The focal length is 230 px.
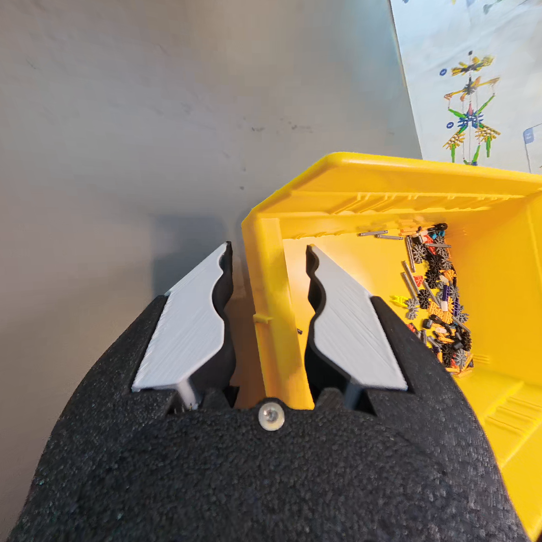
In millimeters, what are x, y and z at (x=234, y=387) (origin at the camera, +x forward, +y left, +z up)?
(164, 27, -84)

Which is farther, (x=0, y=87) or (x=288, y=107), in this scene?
(x=288, y=107)

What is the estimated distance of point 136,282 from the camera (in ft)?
0.475

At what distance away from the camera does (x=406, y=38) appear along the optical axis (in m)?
0.286

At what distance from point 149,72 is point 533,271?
384mm

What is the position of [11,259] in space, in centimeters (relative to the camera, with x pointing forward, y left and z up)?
(12.1, 13.7, 0.6)

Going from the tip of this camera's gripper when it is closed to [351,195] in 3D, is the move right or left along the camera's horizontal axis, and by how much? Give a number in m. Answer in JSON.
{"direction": "right", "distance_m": 0.045}

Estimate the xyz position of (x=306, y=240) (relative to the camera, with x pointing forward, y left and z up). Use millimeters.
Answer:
(201, -32, 27)

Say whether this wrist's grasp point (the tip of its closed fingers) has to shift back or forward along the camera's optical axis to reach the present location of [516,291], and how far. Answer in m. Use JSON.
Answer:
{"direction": "forward", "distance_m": 0.090}

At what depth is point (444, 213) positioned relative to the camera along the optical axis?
0.712 ft

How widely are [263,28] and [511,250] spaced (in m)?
0.330

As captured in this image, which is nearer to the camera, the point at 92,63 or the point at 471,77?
the point at 92,63

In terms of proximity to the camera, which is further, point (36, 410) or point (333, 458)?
point (36, 410)

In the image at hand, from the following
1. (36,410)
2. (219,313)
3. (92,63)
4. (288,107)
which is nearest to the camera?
(219,313)

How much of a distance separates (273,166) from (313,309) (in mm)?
129

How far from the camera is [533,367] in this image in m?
0.238

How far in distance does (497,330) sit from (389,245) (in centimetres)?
16.2

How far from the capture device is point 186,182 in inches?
6.43

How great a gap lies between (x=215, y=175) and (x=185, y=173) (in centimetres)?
2.2

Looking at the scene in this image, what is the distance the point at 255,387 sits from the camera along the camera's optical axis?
171mm

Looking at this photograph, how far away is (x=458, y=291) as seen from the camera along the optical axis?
0.937 ft

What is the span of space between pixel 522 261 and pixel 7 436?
422 millimetres

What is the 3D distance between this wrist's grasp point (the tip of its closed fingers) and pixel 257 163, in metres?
0.084

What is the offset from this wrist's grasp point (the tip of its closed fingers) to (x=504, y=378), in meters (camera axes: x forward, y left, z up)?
(0.099, -0.259, -0.134)

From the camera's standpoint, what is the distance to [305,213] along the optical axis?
0.455ft

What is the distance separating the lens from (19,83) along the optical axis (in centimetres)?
12.8

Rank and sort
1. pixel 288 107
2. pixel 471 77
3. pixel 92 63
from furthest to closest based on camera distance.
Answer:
pixel 471 77 > pixel 288 107 > pixel 92 63
